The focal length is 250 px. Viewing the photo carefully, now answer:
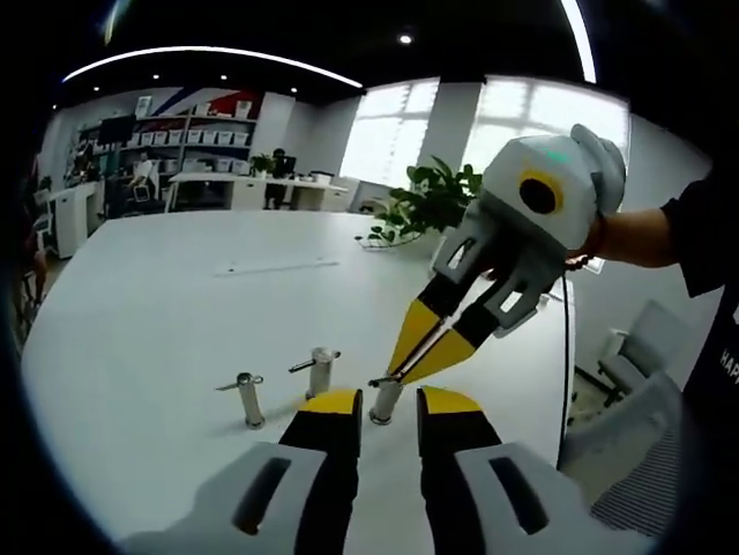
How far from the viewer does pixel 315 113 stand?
4704 millimetres

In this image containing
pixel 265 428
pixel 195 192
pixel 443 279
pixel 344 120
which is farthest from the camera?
pixel 344 120

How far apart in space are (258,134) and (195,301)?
5425mm

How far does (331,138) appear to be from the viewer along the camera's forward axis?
4.338 metres

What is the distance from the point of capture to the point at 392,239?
0.743 metres

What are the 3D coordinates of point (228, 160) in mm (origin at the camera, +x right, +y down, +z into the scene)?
(-3159, -2458, 3756)

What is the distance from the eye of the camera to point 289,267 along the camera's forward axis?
1.625 ft

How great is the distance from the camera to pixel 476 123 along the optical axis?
2.259m

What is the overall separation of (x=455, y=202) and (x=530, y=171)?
71.0 centimetres

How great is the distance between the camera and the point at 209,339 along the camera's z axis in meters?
0.244

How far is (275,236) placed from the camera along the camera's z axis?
663 mm

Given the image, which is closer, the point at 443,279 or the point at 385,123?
the point at 443,279

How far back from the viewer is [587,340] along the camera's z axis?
5.480 feet

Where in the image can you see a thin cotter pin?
(386, 378)

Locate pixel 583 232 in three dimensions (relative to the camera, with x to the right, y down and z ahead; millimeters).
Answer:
(110, -27, 100)

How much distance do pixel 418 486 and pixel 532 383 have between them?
27.3 cm

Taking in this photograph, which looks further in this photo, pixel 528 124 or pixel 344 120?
pixel 344 120

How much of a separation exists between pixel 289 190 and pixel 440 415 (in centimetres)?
425.1
